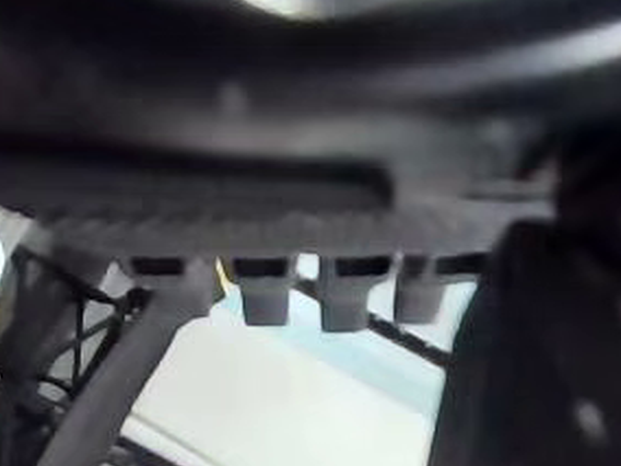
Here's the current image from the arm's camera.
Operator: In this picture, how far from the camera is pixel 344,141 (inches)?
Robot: 2.1 in
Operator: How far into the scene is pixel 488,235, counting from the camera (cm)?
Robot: 6.7 cm
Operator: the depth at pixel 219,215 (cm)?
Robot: 6.5 cm
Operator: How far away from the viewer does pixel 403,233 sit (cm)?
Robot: 7.0 cm
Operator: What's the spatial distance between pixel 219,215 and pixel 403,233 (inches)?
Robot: 0.8 in
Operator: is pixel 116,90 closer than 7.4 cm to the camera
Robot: yep
